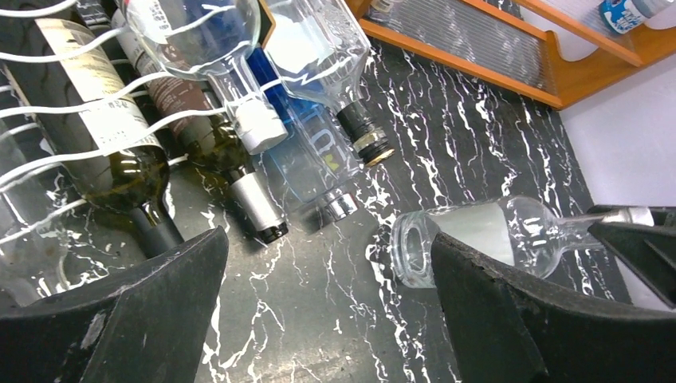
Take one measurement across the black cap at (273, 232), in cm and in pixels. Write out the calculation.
Actual span ≈ 2.8 cm
Endpoints: (260, 238), (287, 228)
Span in pixels = √((287 − 260)² + (238 − 228)²) = 29 px
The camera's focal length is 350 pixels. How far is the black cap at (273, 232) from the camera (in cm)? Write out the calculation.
Depth = focal length × actual span / span in pixels = 350 × 2.8 / 29 = 33.8 cm
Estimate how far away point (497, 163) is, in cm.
58.4
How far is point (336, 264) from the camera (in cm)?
40.6
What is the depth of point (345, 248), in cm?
41.7
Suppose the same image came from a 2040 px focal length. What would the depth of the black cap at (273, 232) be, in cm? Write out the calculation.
Depth = focal length × actual span / span in pixels = 2040 × 2.8 / 29 = 197.0 cm
